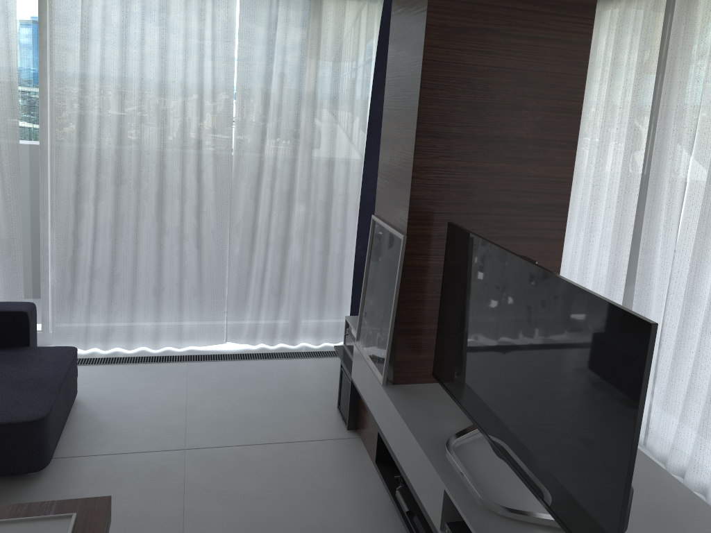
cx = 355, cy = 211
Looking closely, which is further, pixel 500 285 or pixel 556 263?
pixel 556 263

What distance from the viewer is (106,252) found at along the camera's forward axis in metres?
4.03

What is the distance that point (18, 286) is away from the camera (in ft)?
13.0

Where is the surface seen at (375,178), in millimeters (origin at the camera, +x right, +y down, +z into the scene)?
(146, -241, 4366)

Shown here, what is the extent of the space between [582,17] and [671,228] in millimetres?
1248

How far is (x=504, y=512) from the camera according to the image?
1.94 m

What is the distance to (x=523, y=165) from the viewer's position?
277cm

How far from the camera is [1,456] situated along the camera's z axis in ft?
8.74

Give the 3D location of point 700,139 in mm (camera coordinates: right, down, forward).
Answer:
(1702, -358, 3021)

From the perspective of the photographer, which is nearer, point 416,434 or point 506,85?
point 416,434

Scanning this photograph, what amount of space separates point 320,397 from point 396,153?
168 centimetres

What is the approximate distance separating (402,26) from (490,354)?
1523mm

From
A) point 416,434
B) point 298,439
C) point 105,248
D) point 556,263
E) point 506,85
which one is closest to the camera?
point 416,434

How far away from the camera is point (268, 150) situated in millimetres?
4188

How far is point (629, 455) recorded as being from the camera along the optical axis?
1519 millimetres

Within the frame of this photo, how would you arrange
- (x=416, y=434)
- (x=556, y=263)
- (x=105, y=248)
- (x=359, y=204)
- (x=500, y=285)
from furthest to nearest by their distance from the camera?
(x=359, y=204), (x=105, y=248), (x=556, y=263), (x=416, y=434), (x=500, y=285)

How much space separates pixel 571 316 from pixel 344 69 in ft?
9.37

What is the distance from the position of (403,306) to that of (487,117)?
3.00ft

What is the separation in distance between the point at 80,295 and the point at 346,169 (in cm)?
195

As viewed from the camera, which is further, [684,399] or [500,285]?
[684,399]

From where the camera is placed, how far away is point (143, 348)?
4.22 metres

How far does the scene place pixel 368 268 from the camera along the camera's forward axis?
317 cm

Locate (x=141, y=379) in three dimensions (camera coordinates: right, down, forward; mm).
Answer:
(-1308, 1031, 3757)
